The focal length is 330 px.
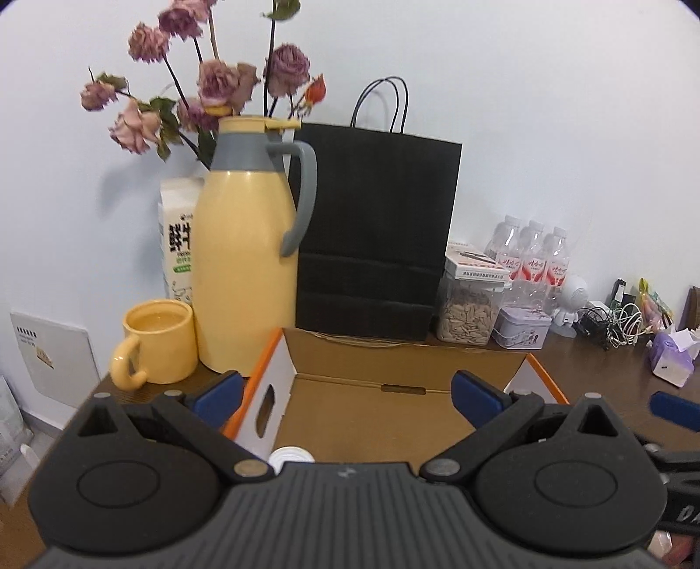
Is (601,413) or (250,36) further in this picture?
(250,36)

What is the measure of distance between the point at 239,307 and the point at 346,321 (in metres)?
0.21

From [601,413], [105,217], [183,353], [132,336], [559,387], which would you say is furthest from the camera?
[105,217]

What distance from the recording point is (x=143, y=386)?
341 mm

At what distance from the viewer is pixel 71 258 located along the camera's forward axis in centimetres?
58.9

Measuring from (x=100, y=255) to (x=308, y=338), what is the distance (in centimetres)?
57.7

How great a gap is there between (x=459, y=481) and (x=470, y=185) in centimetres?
60.5

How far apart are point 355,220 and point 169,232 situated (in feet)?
0.90

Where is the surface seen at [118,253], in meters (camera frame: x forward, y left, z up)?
(0.593, 0.512, 0.088)

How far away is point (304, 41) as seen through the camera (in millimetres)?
461

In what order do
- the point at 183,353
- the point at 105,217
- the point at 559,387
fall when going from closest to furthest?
the point at 183,353, the point at 559,387, the point at 105,217

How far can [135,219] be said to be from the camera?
0.57 m

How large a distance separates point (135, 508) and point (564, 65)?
0.84m

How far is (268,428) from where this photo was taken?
29.4 centimetres

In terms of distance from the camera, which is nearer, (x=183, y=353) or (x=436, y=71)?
(x=183, y=353)

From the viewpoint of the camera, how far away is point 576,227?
0.60m

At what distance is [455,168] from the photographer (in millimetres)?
443

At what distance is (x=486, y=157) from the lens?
549mm

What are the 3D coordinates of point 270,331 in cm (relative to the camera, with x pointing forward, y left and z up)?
(38.7, 9.5, -4.6)

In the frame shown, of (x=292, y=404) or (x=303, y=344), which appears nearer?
(x=292, y=404)

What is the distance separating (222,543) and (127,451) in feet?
0.11

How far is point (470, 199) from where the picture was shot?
1.905 feet

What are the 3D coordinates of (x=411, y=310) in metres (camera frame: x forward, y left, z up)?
(0.527, -0.101, -0.029)
